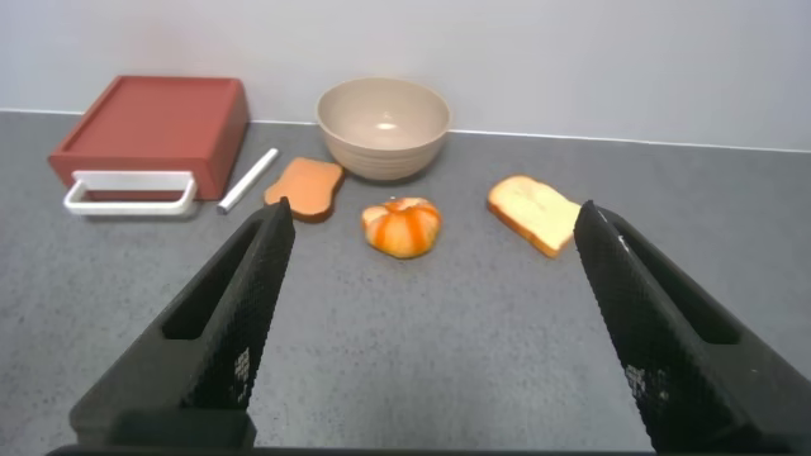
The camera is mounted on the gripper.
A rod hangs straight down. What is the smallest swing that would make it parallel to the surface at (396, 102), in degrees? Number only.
26
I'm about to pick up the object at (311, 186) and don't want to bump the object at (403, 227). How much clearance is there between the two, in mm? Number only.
43
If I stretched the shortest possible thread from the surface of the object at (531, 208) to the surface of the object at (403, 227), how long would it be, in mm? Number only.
92
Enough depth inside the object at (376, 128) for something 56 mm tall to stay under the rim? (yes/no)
yes
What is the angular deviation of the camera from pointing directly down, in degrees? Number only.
44
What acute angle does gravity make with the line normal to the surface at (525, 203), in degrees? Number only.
1
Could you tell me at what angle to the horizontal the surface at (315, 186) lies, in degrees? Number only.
1
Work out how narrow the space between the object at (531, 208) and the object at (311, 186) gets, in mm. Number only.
214
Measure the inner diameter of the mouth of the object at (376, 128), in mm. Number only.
187
